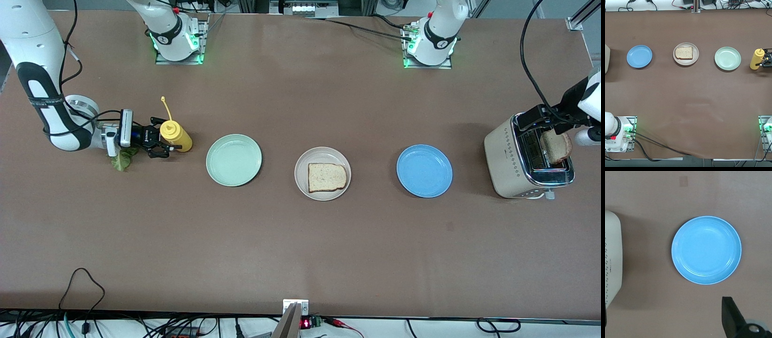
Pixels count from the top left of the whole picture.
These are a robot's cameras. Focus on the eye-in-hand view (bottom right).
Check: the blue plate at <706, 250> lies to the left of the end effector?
no
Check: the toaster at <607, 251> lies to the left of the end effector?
yes
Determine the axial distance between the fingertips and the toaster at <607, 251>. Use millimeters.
Close to 269mm.
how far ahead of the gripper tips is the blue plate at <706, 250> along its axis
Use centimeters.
Approx. 40.5cm.
